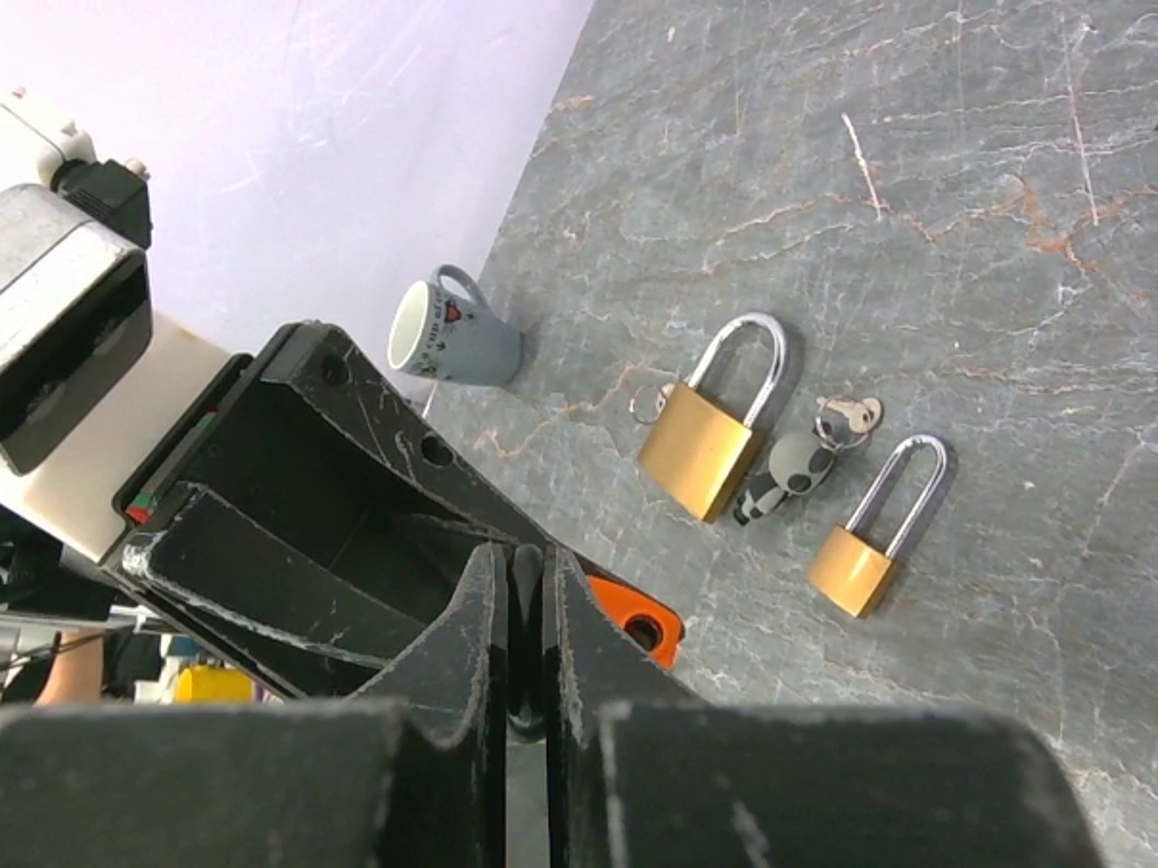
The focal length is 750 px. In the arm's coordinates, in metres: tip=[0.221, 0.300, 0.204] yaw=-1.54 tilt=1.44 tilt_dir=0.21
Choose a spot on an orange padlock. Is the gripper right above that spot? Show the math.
Orange padlock: at (641, 614)
Going straight down, the gripper lands at: (1008, 672)
Error right in the picture ≈ -0.018 m
Error up in the picture ≈ 0.002 m
Picture right, in the arm's axes = (cos(yaw), sin(yaw)) = (cos(-1.54), sin(-1.54)) = (0.031, -1.000)
Picture up, in the arm's axes = (-sin(yaw), cos(yaw)) = (1.000, 0.031)
Move = error right · picture right + error up · picture up = -0.018 · (0.031, -1.000) + 0.002 · (1.000, 0.031) = (0.001, 0.018) m
Target = tip + move = (0.221, 0.300) + (0.001, 0.018) = (0.222, 0.318) m
Length of the move = √(0.001² + 0.018²) = 0.018 m
Lined up (within 0.02 m)? 0.018 < 0.02, so yes
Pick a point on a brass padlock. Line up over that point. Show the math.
Brass padlock: at (700, 451)
Going straight down, the gripper lands at: (1008, 672)
Error right in the picture ≈ -0.104 m
Error up in the picture ≈ 0.124 m
Picture right, in the arm's axes = (cos(yaw), sin(yaw)) = (cos(-1.54), sin(-1.54)) = (0.031, -1.000)
Picture up, in the arm's axes = (-sin(yaw), cos(yaw)) = (1.000, 0.031)
Move = error right · picture right + error up · picture up = -0.104 · (0.031, -1.000) + 0.124 · (1.000, 0.031) = (0.121, 0.108) m
Target = tip + move = (0.221, 0.300) + (0.121, 0.108) = (0.342, 0.408) m
Length of the move = √(0.121² + 0.108²) = 0.162 m
Lined up before the move (within 0.02 m)? 0.162 ≥ 0.02, so no
